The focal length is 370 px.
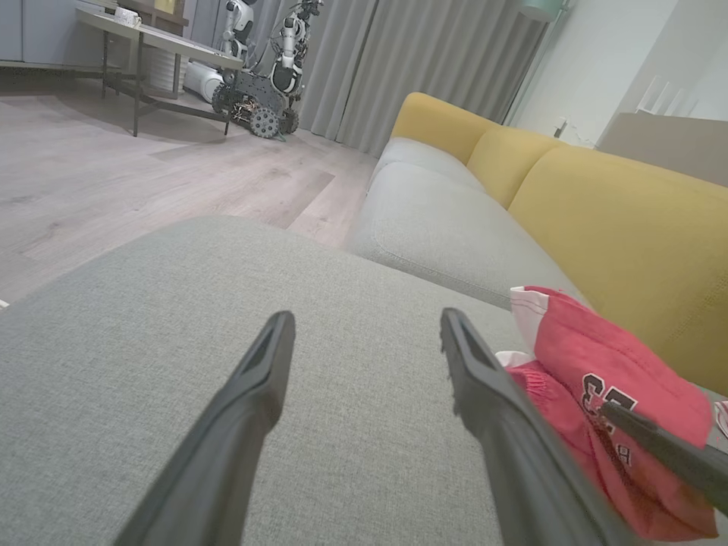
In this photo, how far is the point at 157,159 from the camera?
1616 mm

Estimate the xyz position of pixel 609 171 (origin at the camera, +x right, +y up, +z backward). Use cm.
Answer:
(72.4, 30.1, -109.0)

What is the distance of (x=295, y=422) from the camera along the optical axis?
0.252m

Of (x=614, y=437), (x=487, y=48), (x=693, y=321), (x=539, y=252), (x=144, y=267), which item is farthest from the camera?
(x=487, y=48)

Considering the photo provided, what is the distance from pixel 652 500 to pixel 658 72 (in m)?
2.064

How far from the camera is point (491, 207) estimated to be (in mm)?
1382

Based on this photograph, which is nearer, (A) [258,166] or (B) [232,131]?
(A) [258,166]

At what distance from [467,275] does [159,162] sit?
1.468 m

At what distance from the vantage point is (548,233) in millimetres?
1245

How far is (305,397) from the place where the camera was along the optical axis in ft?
0.889

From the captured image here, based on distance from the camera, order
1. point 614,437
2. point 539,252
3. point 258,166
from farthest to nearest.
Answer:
1. point 258,166
2. point 539,252
3. point 614,437

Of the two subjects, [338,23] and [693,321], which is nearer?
[693,321]

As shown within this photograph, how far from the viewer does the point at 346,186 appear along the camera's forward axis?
232.8 cm

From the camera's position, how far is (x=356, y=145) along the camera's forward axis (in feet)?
12.009

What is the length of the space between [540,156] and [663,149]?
43.8cm

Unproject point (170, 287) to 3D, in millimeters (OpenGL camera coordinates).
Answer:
(-179, -13, -341)

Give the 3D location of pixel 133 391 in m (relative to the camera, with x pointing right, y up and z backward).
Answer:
(-0.150, -0.077, -0.236)

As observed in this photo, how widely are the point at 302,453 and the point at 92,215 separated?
1.165 m

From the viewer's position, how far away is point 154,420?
0.224m

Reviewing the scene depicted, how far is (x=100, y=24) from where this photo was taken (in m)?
1.612

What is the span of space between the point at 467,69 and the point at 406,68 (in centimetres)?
53.4

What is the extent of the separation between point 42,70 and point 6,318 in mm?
2891

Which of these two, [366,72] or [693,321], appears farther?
[366,72]
